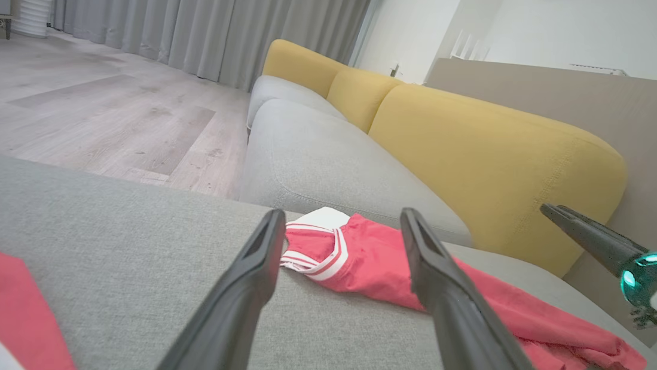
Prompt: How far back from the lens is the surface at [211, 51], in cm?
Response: The surface at [211, 51] sits about 313.1 cm away.

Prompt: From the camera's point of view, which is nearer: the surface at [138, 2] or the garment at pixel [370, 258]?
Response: Looks like the garment at pixel [370, 258].

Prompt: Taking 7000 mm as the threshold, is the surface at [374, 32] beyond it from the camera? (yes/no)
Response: no

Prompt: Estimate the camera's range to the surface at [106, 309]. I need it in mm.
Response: Estimated at 184 mm.

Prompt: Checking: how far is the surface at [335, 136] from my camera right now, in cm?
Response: Around 102.5 cm.

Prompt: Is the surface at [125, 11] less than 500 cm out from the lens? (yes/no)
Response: yes

